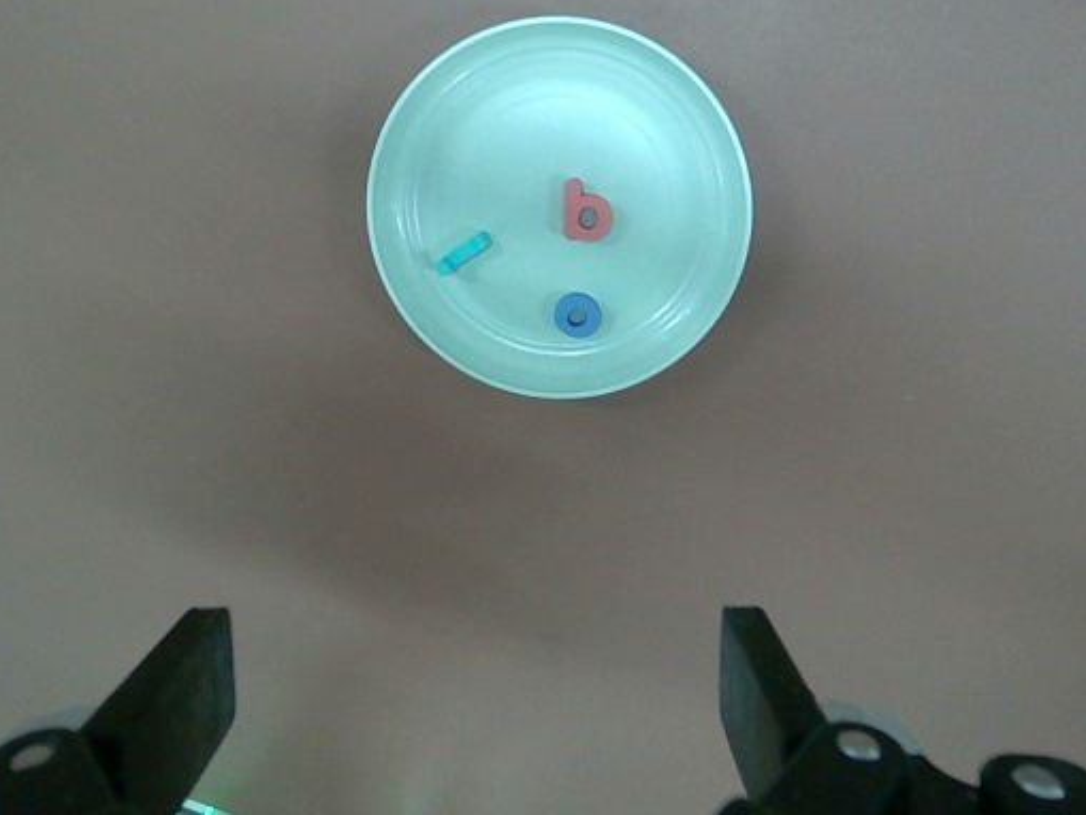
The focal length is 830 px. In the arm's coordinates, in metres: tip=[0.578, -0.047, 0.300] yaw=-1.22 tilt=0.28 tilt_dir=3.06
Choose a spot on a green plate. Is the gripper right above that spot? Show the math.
Green plate: at (536, 105)
Spot straight below the gripper: (576, 241)
Error right in the image ≈ -0.021 m
Error up in the image ≈ 0.071 m
Image right, in the arm's axes = (cos(yaw), sin(yaw)) = (cos(-1.22), sin(-1.22)) = (0.344, -0.939)
Image up, in the arm's axes = (-sin(yaw), cos(yaw)) = (0.939, 0.344)
Move = error right * image right + error up * image up = -0.021 * (0.344, -0.939) + 0.071 * (0.939, 0.344) = (0.059, 0.044) m
Target = tip + move = (0.578, -0.047) + (0.059, 0.044) = (0.637, -0.003) m
Distance to move = sqrt(0.059^2 + 0.044^2) = 0.074 m
Lined up (within 0.02 m)? 0.074 >= 0.02, so no
